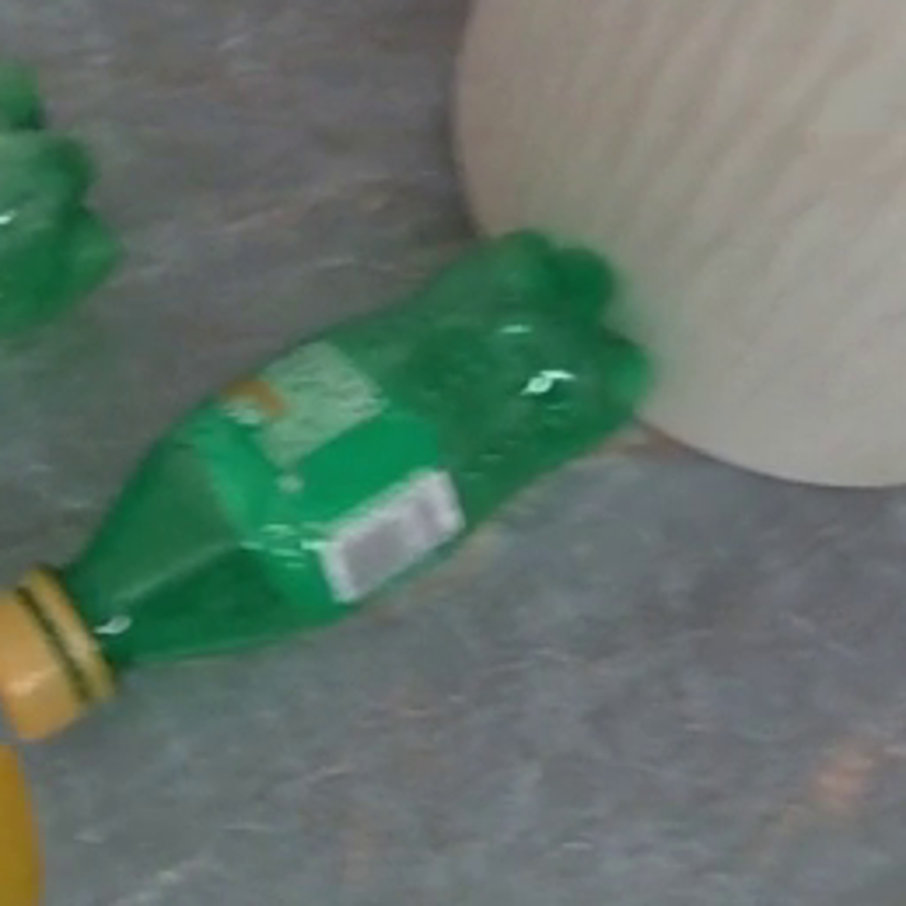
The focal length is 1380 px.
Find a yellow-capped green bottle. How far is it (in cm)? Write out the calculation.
Position in the image: (337, 491)
Edge pixels: (241, 383), (369, 599)
Span in the image = sqrt((369 - 241)^2 + (599 - 383)^2) = 251 px
Actual span: about 5.4 cm
Distance = focal length * actual span / span in the image = 1380 * 5.4 / 251 = 29.7 cm
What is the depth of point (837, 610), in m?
0.38
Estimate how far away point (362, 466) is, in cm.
28.8
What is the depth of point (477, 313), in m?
0.32
